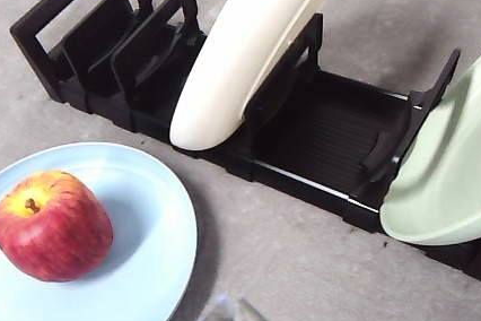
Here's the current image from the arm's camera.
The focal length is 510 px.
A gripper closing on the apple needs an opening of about 7.3 centimetres.
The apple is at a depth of 31.5 centimetres.
